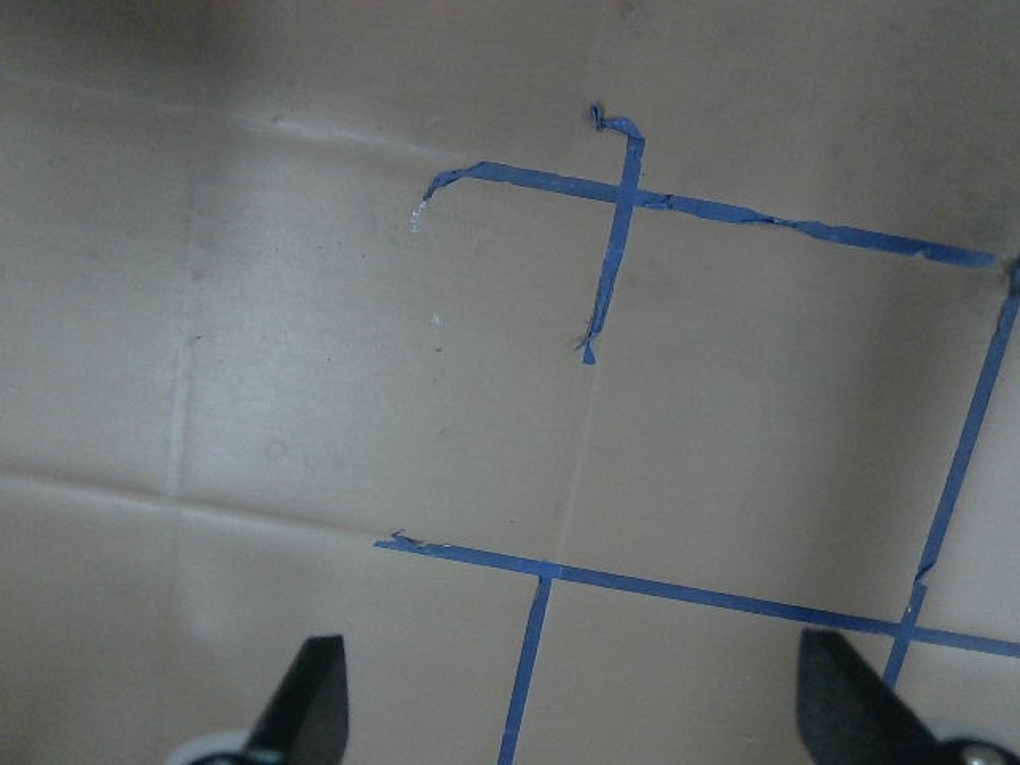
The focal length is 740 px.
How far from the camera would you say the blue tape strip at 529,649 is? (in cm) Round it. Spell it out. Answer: fifty centimetres
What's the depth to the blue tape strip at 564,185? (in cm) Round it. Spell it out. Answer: forty-three centimetres
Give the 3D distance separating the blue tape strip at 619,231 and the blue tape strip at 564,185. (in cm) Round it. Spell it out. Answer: four centimetres
